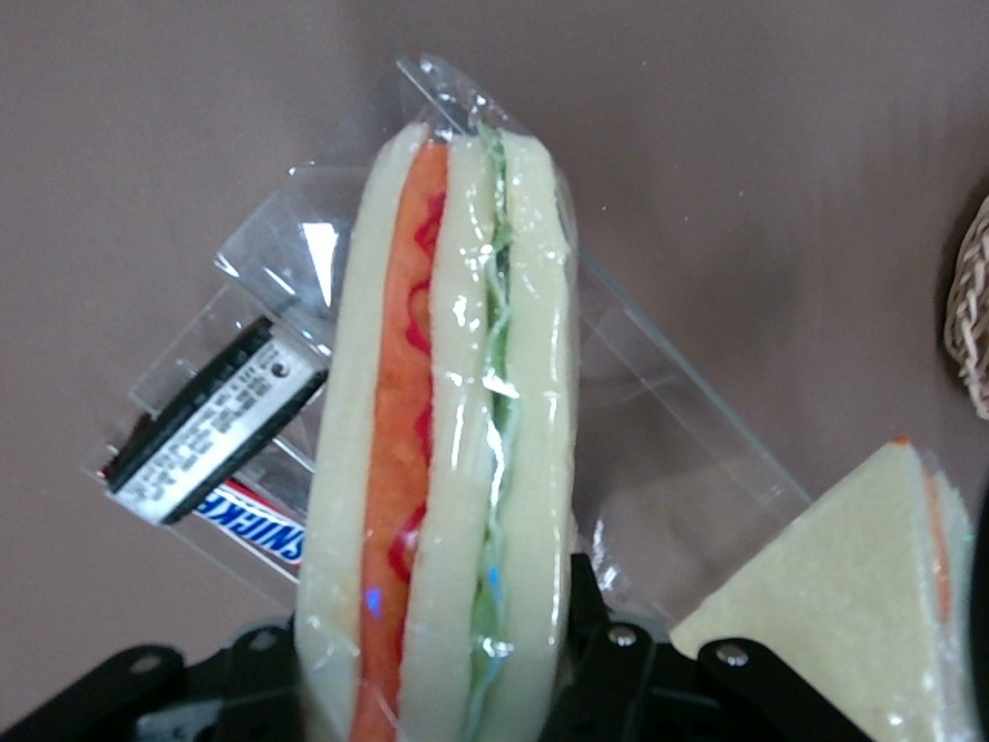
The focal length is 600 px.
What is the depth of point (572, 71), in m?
0.302
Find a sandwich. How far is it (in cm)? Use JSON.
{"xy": [430, 611], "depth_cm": 10.5}
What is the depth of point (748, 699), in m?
0.088
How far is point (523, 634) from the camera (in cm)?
10.7
